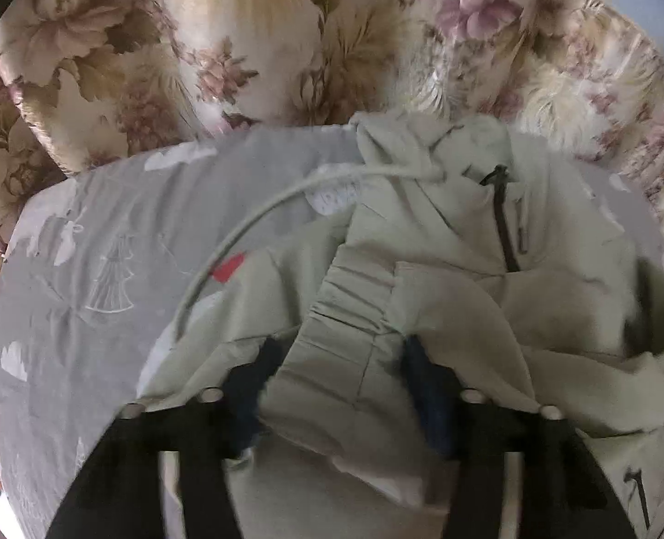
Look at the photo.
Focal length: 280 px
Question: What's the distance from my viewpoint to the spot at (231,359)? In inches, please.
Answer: 3.6 in

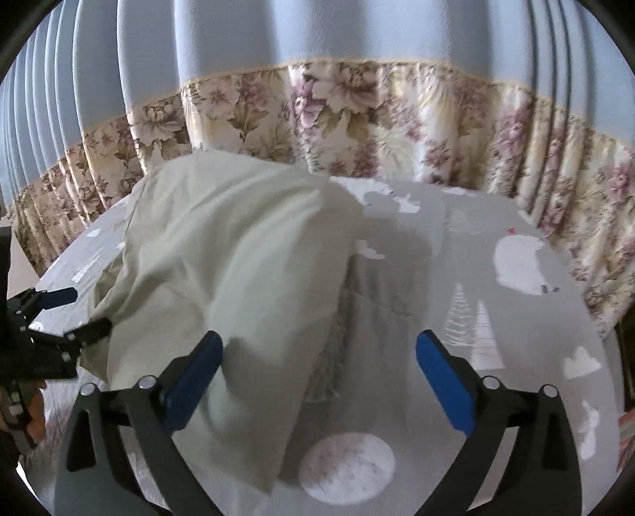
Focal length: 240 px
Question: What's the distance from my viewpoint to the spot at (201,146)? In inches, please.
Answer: 18.0 in

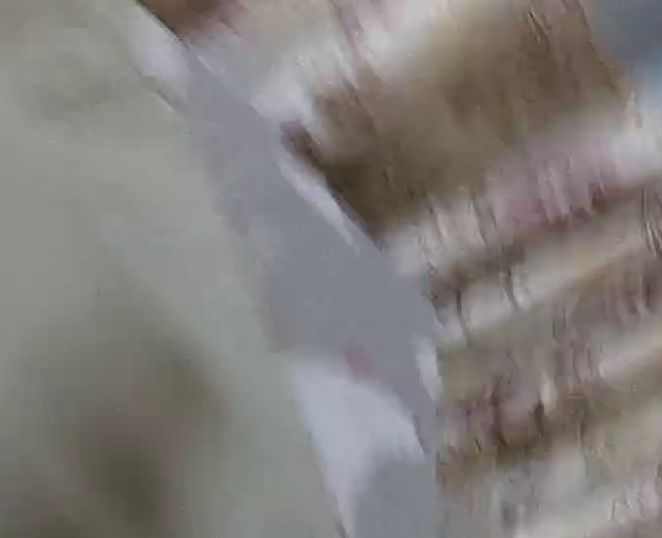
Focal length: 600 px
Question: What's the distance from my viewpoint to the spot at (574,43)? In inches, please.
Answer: 17.0 in

